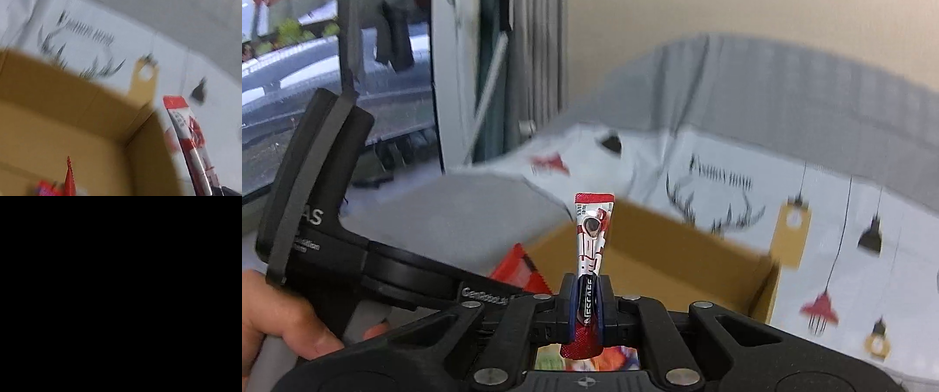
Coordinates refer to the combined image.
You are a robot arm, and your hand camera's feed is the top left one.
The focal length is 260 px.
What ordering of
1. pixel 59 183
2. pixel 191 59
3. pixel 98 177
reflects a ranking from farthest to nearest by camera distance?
pixel 191 59, pixel 98 177, pixel 59 183

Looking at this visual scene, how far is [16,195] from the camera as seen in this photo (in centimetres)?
28.6

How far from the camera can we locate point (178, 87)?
0.618 metres

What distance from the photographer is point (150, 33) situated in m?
0.597

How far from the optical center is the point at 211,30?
676 millimetres

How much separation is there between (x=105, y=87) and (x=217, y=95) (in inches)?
15.56

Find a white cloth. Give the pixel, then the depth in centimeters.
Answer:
(93, 31), 53.6 centimeters

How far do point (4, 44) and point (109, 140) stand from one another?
0.837ft

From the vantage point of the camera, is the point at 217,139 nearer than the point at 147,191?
No

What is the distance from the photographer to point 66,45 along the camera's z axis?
50.7 centimetres

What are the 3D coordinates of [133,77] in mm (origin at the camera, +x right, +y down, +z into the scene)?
(28, -45, 567)

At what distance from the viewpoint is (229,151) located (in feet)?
2.287

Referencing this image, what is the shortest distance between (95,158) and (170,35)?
0.365m

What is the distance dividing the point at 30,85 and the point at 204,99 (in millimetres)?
447

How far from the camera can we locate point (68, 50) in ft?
1.665

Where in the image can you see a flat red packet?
(68, 191)

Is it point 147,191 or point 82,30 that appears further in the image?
point 82,30

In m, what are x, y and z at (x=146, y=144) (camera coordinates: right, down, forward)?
(0.043, 0.076, 0.431)

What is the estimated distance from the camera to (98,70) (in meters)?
0.533
